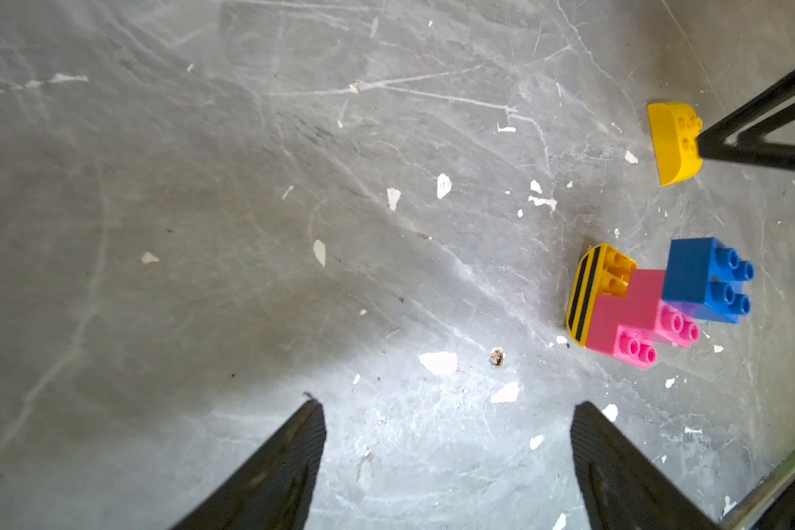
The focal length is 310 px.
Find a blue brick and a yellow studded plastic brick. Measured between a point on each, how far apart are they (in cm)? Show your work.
Blue brick: pixel (708, 273), depth ≈ 14.2 cm
Yellow studded plastic brick: pixel (677, 126), depth ≈ 24.0 cm
Gap across the image ≈ 11.4 cm
Depth gap = 24.0 - 14.2 = 9.8 cm
Distance = √(gap across the image² + depth gap²) = √(11.4² + 9.8²) = 15.0 cm
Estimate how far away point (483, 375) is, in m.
0.176
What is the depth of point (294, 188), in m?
0.138
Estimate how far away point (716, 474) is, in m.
0.274
